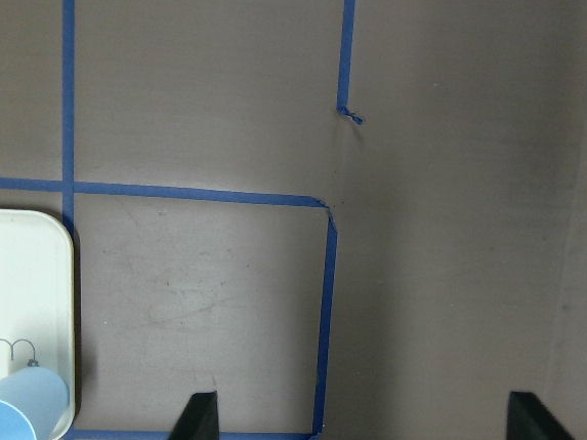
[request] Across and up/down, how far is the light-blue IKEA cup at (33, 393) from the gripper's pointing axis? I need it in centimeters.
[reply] left 26.4 cm; down 10.6 cm
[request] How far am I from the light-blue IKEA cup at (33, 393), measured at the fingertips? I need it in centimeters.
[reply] 36.3 cm
